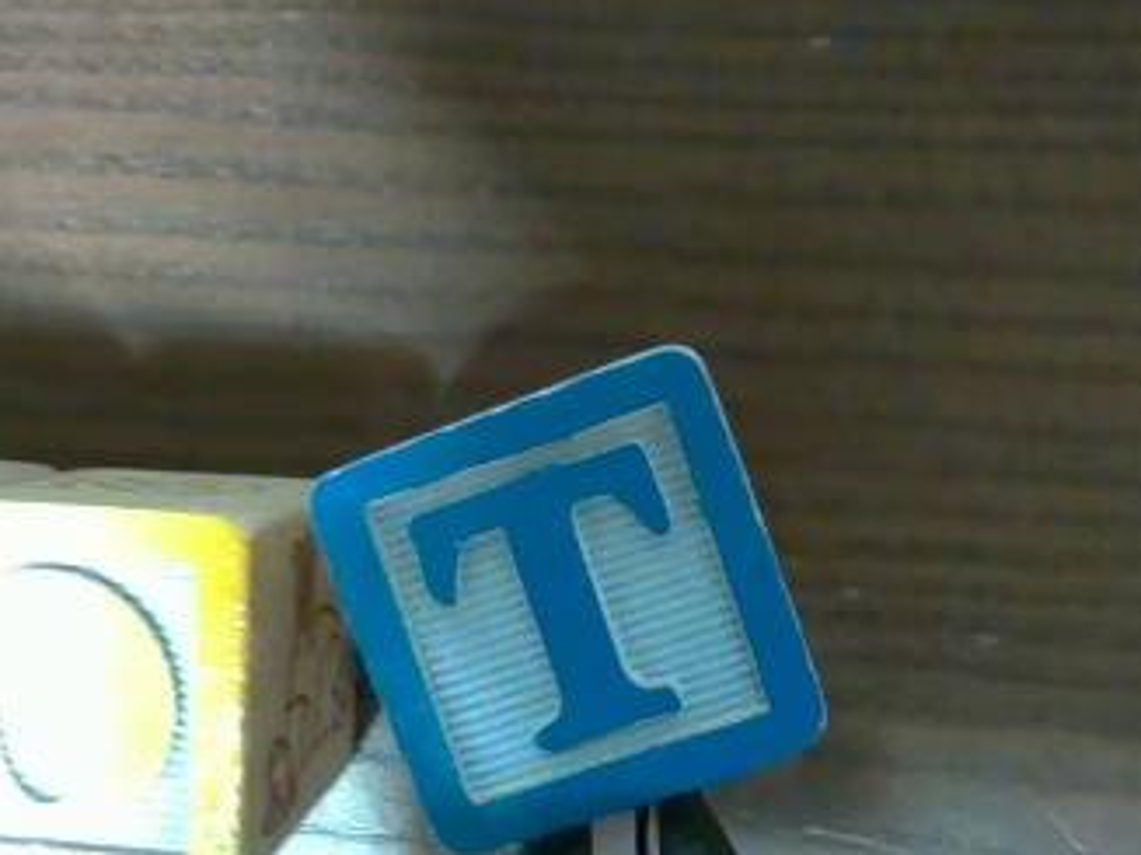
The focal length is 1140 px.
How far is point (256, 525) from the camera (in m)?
0.08
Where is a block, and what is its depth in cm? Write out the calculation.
Pixel: (549, 553)
Endpoints: (370, 680), (767, 537)
Span in the image = √((767 − 370)² + (680 − 537)²) = 422 px
True span ≈ 2.9 cm
Depth = focal length × true span ÷ span in the image = 1140 × 2.9 ÷ 422 = 7.8 cm
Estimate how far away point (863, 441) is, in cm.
10.7
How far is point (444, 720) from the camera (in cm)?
8.0
